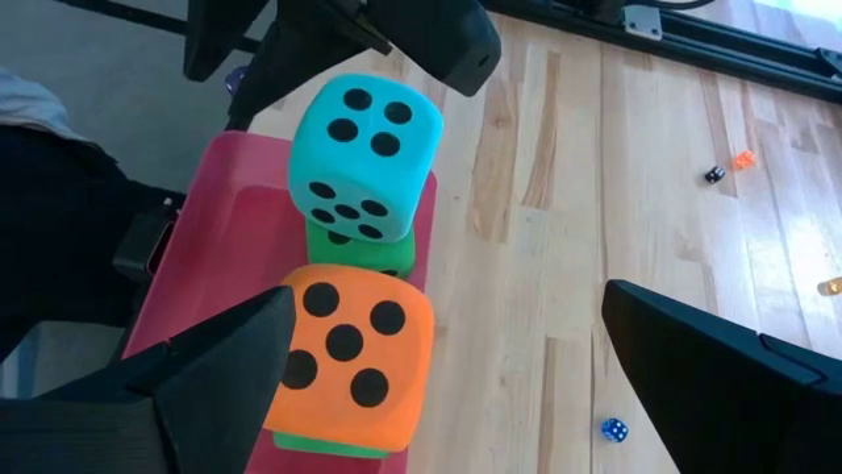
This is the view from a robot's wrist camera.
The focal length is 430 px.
If you counted objects on each side of the photo's vertical midline, which side's count, right or left, would include the small blue die at [615, 429]?
a. left
b. right
b. right
Sorting objects by depth in ascending order, with depth measured from the camera, which comes first, the green die at [332, 249] or the orange die at [349, 395]?
a. the orange die
b. the green die
a. the orange die
If you slide a card upward over the picture from the bottom, which of the teal die at [370, 129] or the small blue die at [615, 429] disappears later?
a. the teal die
b. the small blue die
a. the teal die
If the photo is rotated 90 degrees clockwise, which ends up farther left: the teal die at [370, 129] or the small blue die at [615, 429]?
a. the small blue die
b. the teal die
a. the small blue die
Project the centers of the small blue die at [615, 429] and the teal die at [370, 129] onto the image's horizontal axis. Which end of the resulting interval, left or right, comes from the small blue die at [615, 429]?
a. left
b. right
b. right
